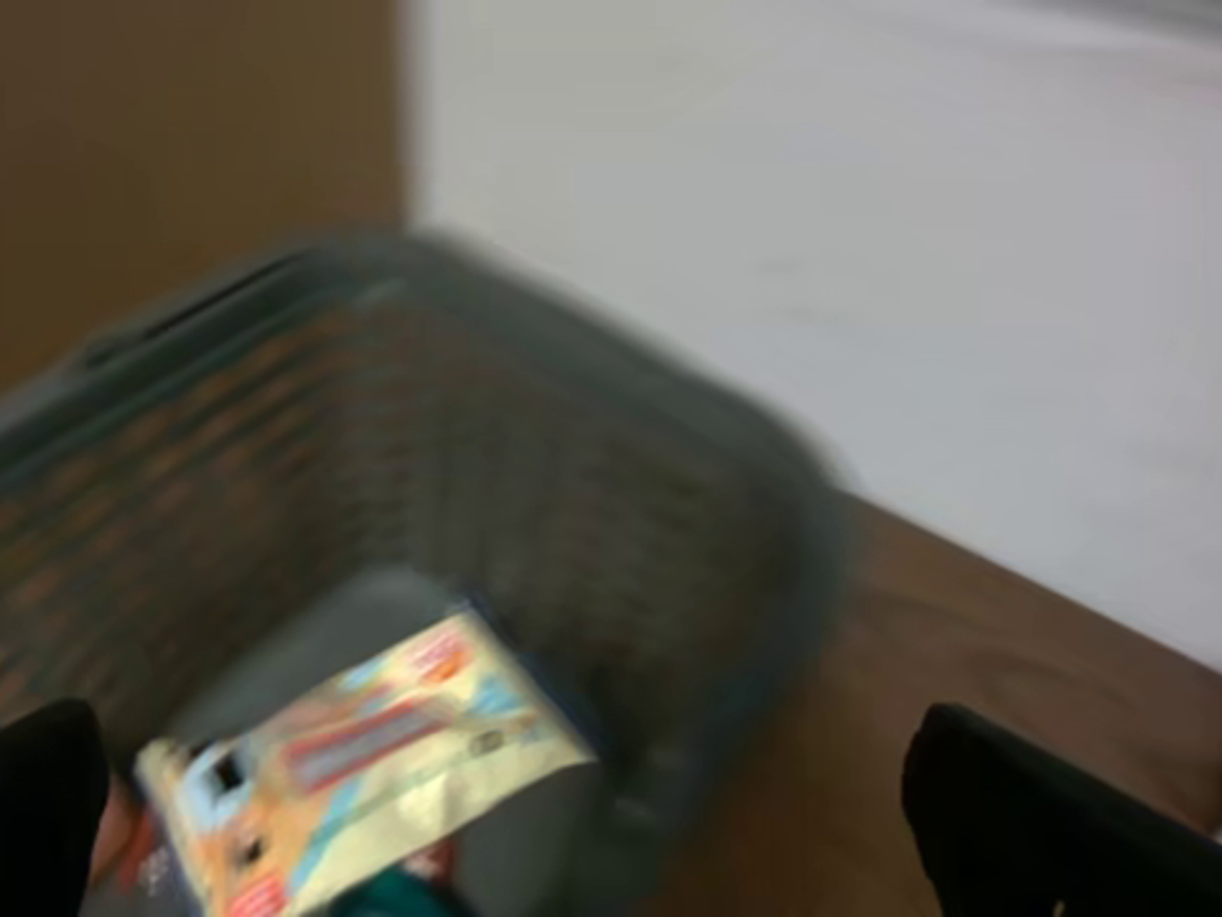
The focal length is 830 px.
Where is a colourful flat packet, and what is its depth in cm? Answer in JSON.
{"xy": [357, 755], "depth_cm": 44.1}
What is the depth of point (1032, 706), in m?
0.56
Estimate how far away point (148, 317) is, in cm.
37.9
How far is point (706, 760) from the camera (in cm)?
25.5
